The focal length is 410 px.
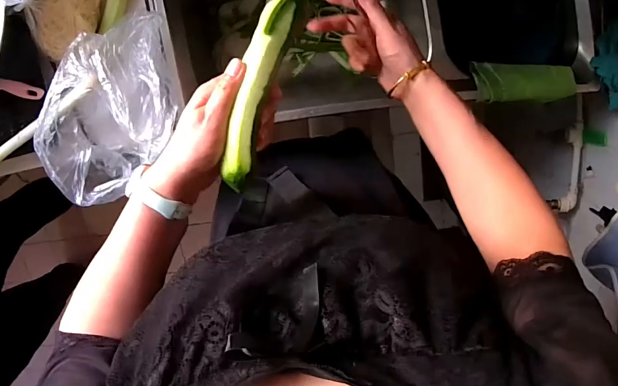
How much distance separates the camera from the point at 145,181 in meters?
0.350

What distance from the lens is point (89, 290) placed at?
1.145 feet

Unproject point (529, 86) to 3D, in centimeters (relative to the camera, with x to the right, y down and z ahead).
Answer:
(36.0, -16.8, 56.5)

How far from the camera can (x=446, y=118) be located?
40.0 cm

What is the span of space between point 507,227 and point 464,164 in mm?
78

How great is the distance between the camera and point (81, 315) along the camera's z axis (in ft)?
1.123

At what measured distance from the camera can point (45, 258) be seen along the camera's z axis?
1.011 metres

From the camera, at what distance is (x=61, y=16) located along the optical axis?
0.448 meters

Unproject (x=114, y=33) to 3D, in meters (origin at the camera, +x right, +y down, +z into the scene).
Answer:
(-0.258, -0.224, 0.478)

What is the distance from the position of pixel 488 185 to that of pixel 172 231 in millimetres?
318

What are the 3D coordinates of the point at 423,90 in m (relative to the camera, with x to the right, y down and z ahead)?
(0.125, -0.108, 0.410)

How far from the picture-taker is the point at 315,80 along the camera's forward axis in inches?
29.93

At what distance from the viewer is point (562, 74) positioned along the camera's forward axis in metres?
0.591

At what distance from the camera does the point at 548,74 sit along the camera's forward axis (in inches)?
23.25
